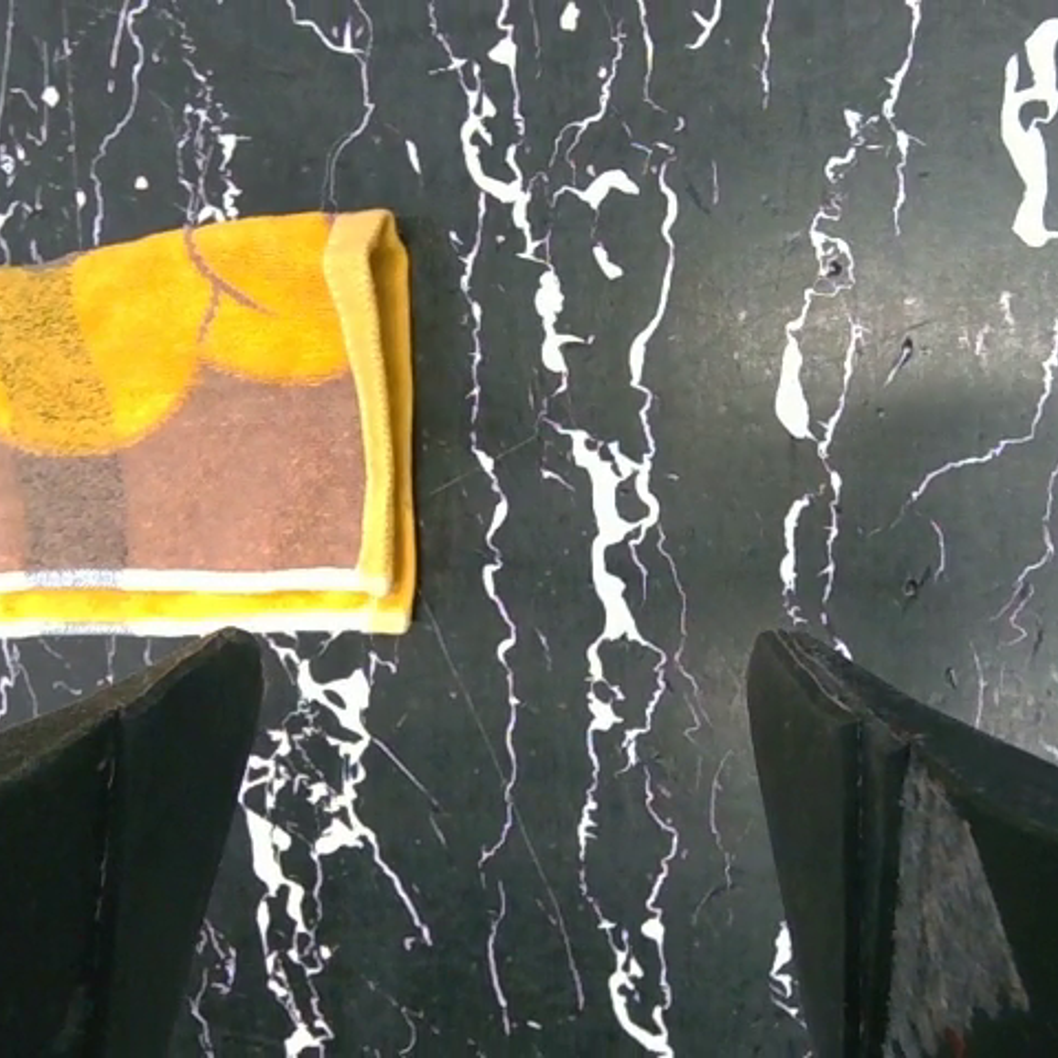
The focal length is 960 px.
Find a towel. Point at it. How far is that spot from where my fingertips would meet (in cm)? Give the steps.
Where the fingertips would meet: pixel (501, 649), depth ≈ 14.9 cm
Towel: pixel (82, 441), depth ≈ 33.1 cm
Ahead = object depth - fingertip depth = 33.1 - 14.9 = 18.2 cm
Right of the fingertips ≈ -15.6 cm
Down from the fingertips ≈ -5.1 cm
Distance = sqrt(ahead^2 + right^2 + down^2) = sqrt(18.2^2 + (-15.6)^2 + (-5.1)^2) = 24.5 cm
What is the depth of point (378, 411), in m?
0.284
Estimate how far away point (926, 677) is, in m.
0.256
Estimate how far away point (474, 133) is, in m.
0.277
